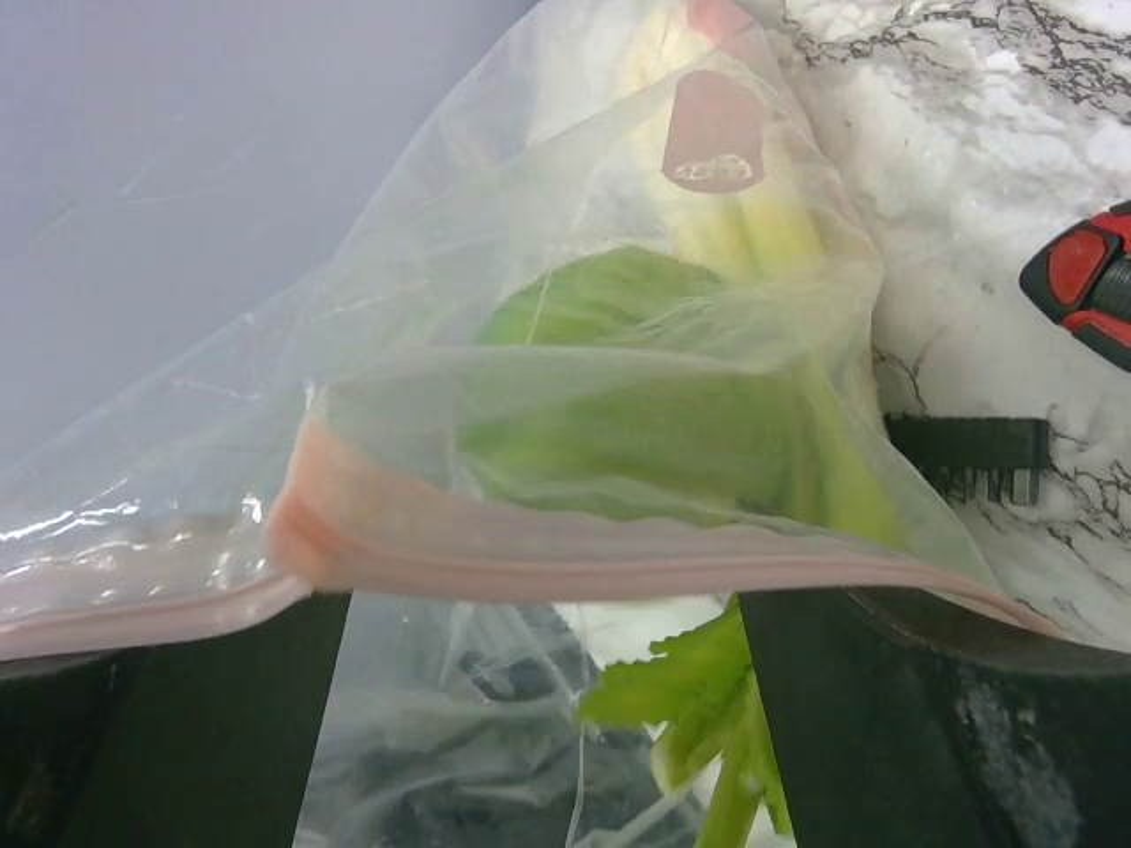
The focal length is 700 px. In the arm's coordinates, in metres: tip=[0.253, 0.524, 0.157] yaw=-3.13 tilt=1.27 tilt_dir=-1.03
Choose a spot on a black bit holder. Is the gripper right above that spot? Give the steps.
Black bit holder: pixel (964, 456)
Spot straight below the gripper: (914, 506)
Error right in the picture ≈ 0.021 m
Error up in the picture ≈ 0.015 m
Picture right, in the arm's axes = (cos(yaw), sin(yaw)) = (cos(-3.13), sin(-3.13)) = (-1.000, -0.012)
Picture up, in the arm's axes = (-sin(yaw), cos(yaw)) = (0.012, -1.000)
Move = error right × picture right + error up × picture up = 0.021 × (-1.000, -0.012) + 0.015 × (0.012, -1.000) = (-0.021, -0.015) m
New position = tip + move = (0.253, 0.524) + (-0.021, -0.015) = (0.232, 0.509) m
Distance to move = √((-0.021)² + (-0.015)²) = 0.026 m
Lined up (within 0.02 m)? 0.026 ≥ 0.02, so no
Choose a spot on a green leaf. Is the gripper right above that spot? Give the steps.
Green leaf: pixel (713, 693)
Spot straight below the gripper: (914, 506)
Error right in the picture ≈ -0.018 m
Error up in the picture ≈ -0.051 m
Picture right, in the arm's axes = (cos(yaw), sin(yaw)) = (cos(-3.13), sin(-3.13)) = (-1.000, -0.012)
Picture up, in the arm's axes = (-sin(yaw), cos(yaw)) = (0.012, -1.000)
Move = error right × picture right + error up × picture up = -0.018 × (-1.000, -0.012) + (-0.051) × (0.012, -1.000) = (0.017, 0.051) m
New position = tip + move = (0.253, 0.524) + (0.017, 0.051) = (0.270, 0.575) m
Distance to move = √(0.017² + 0.051²) = 0.054 m
Lined up (within 0.02 m)? 0.054 ≥ 0.02, so no
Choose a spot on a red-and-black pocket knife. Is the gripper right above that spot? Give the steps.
Red-and-black pocket knife: pixel (1089, 283)
Spot straight below the gripper: (914, 506)
Error right in the picture ≈ 0.061 m
Error up in the picture ≈ 0.054 m
Picture right, in the arm's axes = (cos(yaw), sin(yaw)) = (cos(-3.13), sin(-3.13)) = (-1.000, -0.012)
Picture up, in the arm's axes = (-sin(yaw), cos(yaw)) = (0.012, -1.000)
Move = error right × picture right + error up × picture up = 0.061 × (-1.000, -0.012) + 0.054 × (0.012, -1.000) = (-0.060, -0.055) m
New position = tip + move = (0.253, 0.524) + (-0.060, -0.055) = (0.193, 0.469) m
Distance to move = √((-0.060)² + (-0.055)²) = 0.081 m
Lined up (within 0.02 m)? 0.081 ≥ 0.02, so no
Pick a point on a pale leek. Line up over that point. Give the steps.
Pale leek: pixel (778, 248)
Spot straight below the gripper: (914, 506)
Error right in the picture ≈ -0.019 m
Error up in the picture ≈ 0.084 m
Picture right, in the arm's axes = (cos(yaw), sin(yaw)) = (cos(-3.13), sin(-3.13)) = (-1.000, -0.012)
Picture up, in the arm's axes = (-sin(yaw), cos(yaw)) = (0.012, -1.000)
Move = error right × picture right + error up × picture up = -0.019 × (-1.000, -0.012) + 0.084 × (0.012, -1.000) = (0.020, -0.084) m
New position = tip + move = (0.253, 0.524) + (0.020, -0.084) = (0.273, 0.440) m
Distance to move = √(0.020² + (-0.084)²) = 0.086 m
Already lined up (within 0.02 m)? 0.086 ≥ 0.02, so no
